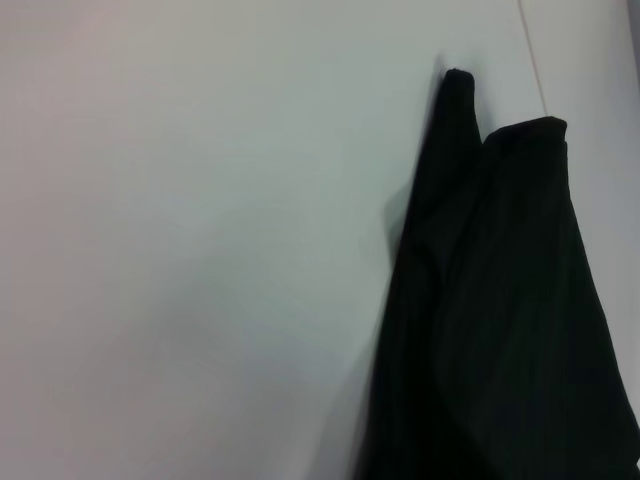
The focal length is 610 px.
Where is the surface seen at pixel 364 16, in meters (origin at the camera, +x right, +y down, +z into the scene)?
(0.017, -0.074, 0.201)

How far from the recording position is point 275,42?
0.518 ft

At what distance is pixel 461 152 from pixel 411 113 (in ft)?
0.161

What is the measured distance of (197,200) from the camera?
0.437 feet

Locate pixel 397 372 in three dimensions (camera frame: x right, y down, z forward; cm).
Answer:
(2.9, 4.4, 20.7)

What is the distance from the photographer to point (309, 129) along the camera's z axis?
6.64 inches

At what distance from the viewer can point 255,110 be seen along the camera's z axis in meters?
0.150

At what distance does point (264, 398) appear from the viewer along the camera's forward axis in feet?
0.484

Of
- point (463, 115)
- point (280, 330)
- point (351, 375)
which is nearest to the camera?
point (280, 330)

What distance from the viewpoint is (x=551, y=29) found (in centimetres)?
44.2

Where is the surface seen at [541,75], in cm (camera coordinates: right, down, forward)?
(15.1, -11.2, 40.7)

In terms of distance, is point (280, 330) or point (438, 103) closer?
point (280, 330)

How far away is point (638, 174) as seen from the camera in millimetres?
821

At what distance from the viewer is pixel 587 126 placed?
1.767 ft

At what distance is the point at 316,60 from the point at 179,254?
0.077 metres

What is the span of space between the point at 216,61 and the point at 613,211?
1.948 feet

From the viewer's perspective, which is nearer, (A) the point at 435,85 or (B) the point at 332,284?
(B) the point at 332,284

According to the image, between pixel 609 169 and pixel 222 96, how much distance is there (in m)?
0.586

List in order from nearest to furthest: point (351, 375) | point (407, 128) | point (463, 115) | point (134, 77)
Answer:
point (134, 77), point (351, 375), point (407, 128), point (463, 115)

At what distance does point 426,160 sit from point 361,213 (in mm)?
61

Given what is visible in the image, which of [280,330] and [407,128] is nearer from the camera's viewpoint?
[280,330]

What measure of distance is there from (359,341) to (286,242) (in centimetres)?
4.7

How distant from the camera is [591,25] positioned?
60.0 centimetres
